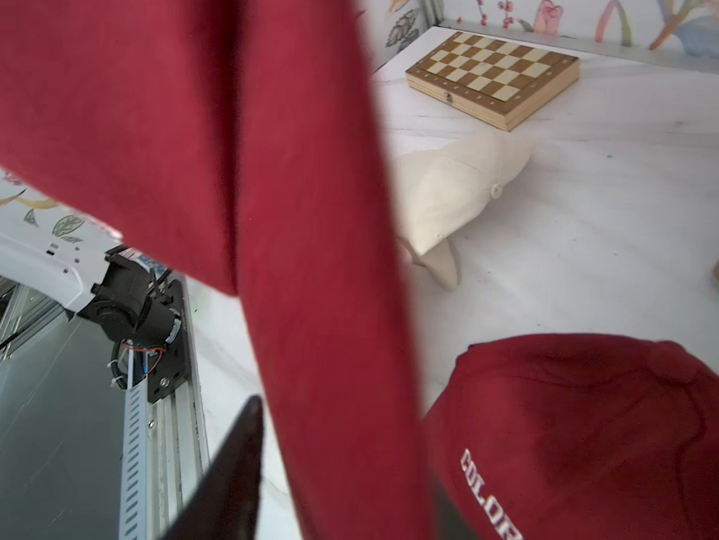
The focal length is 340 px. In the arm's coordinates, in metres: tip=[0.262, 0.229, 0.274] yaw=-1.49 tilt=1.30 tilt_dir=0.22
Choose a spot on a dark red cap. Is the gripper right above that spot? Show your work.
Dark red cap: pixel (589, 436)
Spot straight below the gripper: (471, 535)
Gap right in the image ≈ 0.083 m
Gap up in the image ≈ 0.022 m
Image right, in the arm's axes = (cos(yaw), sin(yaw)) = (cos(-1.49), sin(-1.49)) = (0.081, -0.997)
Image up, in the arm's axes = (-sin(yaw), cos(yaw)) = (0.997, 0.081)
Move = gap right × image right + gap up × image up = 0.083 × (0.081, -0.997) + 0.022 × (0.997, 0.081) = (0.029, -0.081) m
Target = tip + move = (0.262, 0.229) + (0.029, -0.081) = (0.291, 0.148) m
Length of the move = √(0.029² + (-0.081)²) = 0.086 m
Lined up (within 0.02 m)? 0.086 ≥ 0.02, so no
